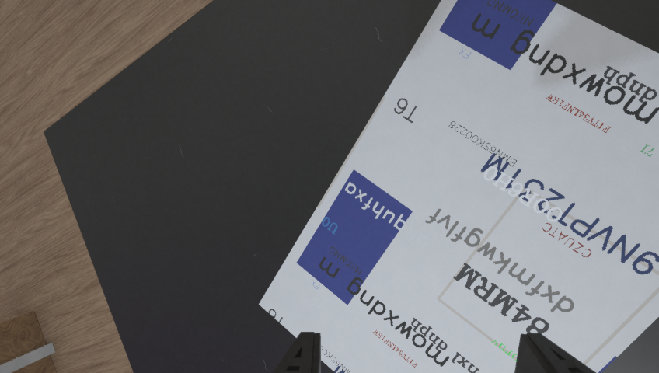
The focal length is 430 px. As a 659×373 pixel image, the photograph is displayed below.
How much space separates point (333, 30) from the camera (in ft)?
1.006

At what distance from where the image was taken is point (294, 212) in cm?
33.6

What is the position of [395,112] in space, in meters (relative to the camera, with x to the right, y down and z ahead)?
(0.045, -0.051, 0.295)

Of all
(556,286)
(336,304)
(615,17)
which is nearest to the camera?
(615,17)

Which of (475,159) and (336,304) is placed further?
(336,304)

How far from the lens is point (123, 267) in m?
0.423

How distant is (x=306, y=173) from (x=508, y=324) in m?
0.175

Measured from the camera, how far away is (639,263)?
0.807 ft

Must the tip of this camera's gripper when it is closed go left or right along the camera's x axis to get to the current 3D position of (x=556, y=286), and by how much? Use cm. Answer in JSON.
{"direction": "right", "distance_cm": 11.4}

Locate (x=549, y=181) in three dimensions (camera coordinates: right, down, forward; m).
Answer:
(0.134, -0.003, 0.260)

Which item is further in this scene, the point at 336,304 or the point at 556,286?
the point at 336,304

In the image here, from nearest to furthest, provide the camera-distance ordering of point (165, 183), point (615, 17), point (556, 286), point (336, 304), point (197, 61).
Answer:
point (615, 17), point (556, 286), point (336, 304), point (197, 61), point (165, 183)

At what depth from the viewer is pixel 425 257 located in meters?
0.297

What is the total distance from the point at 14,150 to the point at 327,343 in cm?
163.0

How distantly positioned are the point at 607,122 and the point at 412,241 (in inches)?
5.42

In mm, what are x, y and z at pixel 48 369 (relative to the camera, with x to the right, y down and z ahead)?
(-1004, 654, 1525)

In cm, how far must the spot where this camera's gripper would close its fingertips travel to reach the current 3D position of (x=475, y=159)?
17.4

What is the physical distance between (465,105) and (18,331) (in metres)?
1.780

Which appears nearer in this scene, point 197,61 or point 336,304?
point 336,304

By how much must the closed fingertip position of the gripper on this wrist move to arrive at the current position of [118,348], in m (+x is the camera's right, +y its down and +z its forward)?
(-0.717, 0.478, 1.263)

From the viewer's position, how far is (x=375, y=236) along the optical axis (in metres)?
0.311

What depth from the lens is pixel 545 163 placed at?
0.853 feet

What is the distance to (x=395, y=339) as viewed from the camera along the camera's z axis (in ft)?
1.028

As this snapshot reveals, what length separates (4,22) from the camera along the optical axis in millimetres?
1449

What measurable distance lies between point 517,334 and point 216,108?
0.281 m

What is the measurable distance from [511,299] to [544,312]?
0.020 metres

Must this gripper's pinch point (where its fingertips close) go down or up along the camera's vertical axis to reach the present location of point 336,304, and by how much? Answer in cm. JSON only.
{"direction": "down", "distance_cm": 4.0}
